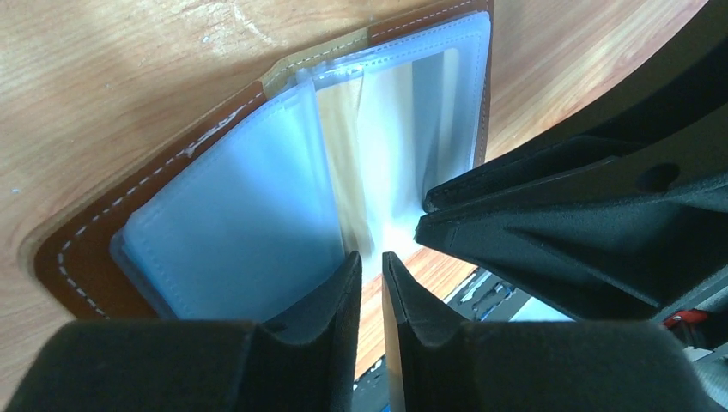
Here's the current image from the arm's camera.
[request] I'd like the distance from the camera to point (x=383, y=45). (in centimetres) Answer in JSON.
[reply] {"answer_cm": 11}
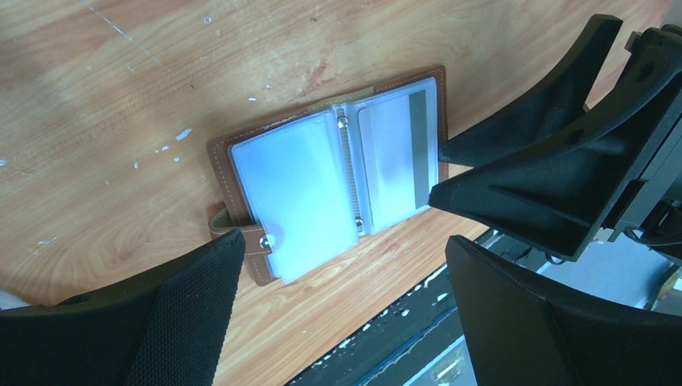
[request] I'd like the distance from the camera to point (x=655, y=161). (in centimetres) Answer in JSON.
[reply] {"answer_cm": 14}
